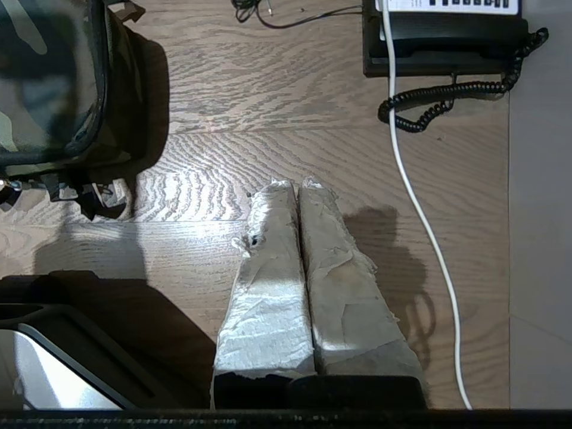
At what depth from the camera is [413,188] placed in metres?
0.581

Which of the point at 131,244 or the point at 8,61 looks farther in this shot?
the point at 131,244

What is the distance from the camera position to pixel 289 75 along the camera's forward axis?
0.571 meters

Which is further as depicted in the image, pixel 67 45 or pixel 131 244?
pixel 131 244

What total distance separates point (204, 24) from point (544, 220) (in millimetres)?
538

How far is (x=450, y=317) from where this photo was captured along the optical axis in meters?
0.594

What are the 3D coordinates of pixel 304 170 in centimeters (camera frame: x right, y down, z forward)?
(2.7, -6.5, 57.6)

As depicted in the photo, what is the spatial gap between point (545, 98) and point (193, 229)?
49.9cm

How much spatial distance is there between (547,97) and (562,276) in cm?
22.1

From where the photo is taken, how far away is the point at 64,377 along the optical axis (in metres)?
0.318

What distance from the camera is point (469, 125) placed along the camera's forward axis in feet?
1.908

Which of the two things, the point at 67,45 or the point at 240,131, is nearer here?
the point at 67,45

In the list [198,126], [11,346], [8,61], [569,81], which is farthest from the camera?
[198,126]

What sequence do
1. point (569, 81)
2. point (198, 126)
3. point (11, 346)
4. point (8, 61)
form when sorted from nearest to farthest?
1. point (11, 346)
2. point (8, 61)
3. point (569, 81)
4. point (198, 126)

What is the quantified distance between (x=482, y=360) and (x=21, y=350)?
2.013 feet

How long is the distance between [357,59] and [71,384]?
53.8 centimetres

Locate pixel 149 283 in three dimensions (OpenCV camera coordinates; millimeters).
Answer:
(-207, 105, 572)

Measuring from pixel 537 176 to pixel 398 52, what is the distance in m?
0.243

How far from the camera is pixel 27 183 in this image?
0.459 meters

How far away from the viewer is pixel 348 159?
1.894ft

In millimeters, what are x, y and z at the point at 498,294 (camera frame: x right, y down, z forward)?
(319, 121, 597)

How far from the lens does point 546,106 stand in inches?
19.82

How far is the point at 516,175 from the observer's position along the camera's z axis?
0.568m
